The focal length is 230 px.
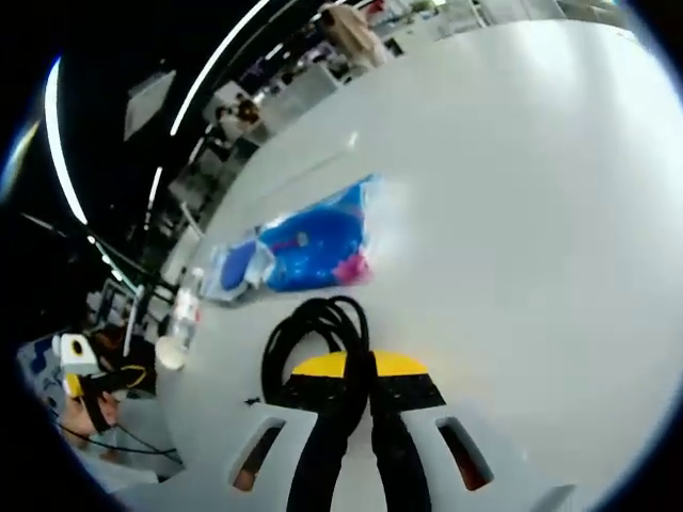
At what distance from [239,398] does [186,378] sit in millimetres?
230

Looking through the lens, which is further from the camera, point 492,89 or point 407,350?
point 492,89

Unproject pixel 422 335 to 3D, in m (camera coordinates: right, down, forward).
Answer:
(0.039, 0.049, 0.119)

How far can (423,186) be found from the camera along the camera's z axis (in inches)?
7.14

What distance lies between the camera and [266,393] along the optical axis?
140mm

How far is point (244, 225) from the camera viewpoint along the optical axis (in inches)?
16.49

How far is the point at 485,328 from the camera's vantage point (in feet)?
0.326

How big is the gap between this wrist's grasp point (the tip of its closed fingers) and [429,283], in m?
0.051

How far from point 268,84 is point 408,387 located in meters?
3.981

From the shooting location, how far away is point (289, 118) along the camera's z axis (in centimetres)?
93.1

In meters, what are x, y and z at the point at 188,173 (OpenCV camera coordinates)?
(-3.269, -1.525, 3.416)

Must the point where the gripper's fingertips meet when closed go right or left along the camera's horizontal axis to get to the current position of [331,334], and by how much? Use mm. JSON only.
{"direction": "left", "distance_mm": 25}

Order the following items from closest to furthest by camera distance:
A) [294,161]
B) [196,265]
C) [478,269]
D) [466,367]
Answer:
[466,367], [478,269], [294,161], [196,265]

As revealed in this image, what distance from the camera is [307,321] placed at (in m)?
0.157

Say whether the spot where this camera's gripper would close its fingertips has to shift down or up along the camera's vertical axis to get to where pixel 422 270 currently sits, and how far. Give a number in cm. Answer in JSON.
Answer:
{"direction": "up", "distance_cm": 4.2}

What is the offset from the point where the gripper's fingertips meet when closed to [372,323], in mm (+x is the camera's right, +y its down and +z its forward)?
(2, -7, 15)

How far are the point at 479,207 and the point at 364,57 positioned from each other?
101.52 inches

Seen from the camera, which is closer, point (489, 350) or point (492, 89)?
point (489, 350)

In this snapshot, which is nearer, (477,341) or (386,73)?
(477,341)

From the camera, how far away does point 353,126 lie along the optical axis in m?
0.354

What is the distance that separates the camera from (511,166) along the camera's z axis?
5.29 inches

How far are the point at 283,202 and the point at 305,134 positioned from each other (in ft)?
0.948

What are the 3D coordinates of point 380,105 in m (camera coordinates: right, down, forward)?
(0.049, -0.262, 0.346)

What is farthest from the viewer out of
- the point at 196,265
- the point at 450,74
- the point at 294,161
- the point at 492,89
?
the point at 196,265

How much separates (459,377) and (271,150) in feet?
2.699

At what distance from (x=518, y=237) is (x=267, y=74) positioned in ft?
12.916

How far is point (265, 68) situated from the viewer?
96.98 inches
